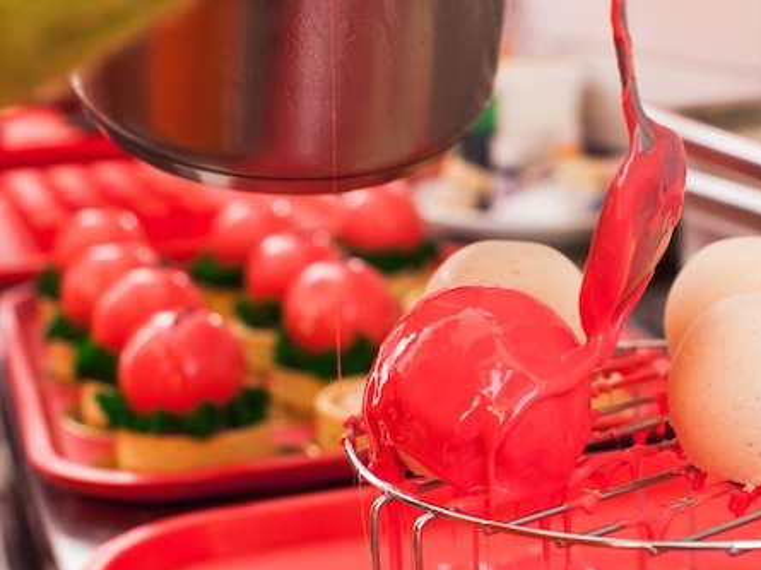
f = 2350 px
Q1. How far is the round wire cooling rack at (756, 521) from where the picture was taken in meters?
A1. 0.690 m

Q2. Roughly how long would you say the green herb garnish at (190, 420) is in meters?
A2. 0.063 m

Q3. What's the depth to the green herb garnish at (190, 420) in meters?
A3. 0.922 m

